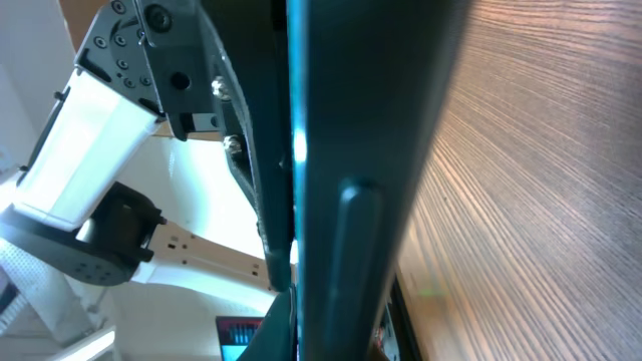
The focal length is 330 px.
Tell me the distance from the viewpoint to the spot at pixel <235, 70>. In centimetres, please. 7.4
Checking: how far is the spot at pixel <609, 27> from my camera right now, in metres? 0.170
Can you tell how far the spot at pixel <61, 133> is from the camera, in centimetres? 23.0
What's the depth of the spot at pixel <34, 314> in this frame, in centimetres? 214.9
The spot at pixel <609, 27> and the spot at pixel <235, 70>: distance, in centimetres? 20.4
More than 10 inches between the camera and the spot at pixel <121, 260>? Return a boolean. true
